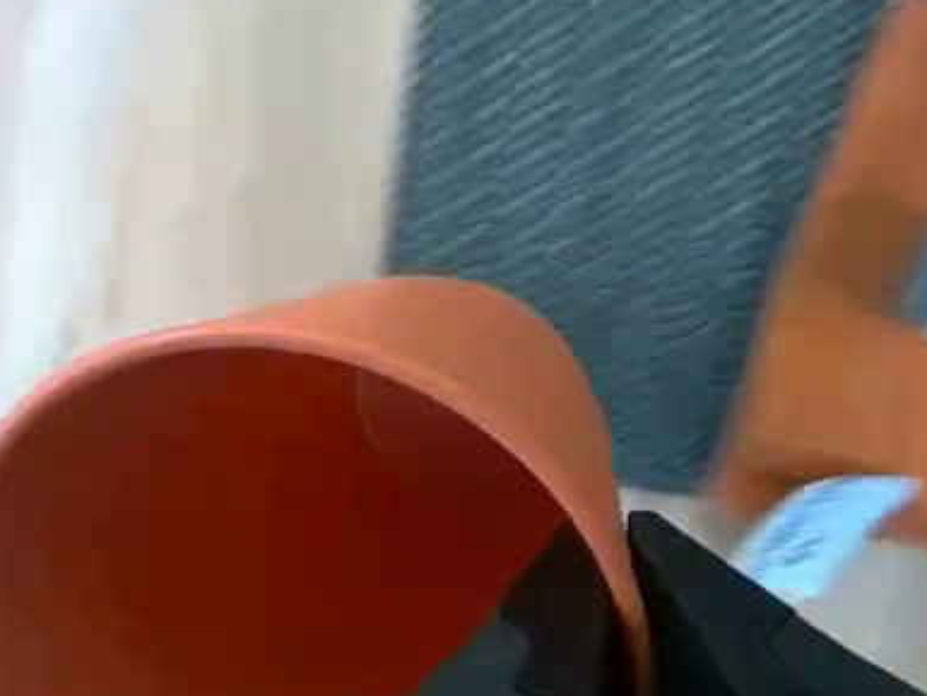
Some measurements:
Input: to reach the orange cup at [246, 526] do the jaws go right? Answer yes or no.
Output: No.
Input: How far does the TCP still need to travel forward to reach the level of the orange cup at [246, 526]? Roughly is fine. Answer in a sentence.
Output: Only counting the approach direction, the orange cup at [246, 526] is forward of the fingertip plane by 2 centimetres.
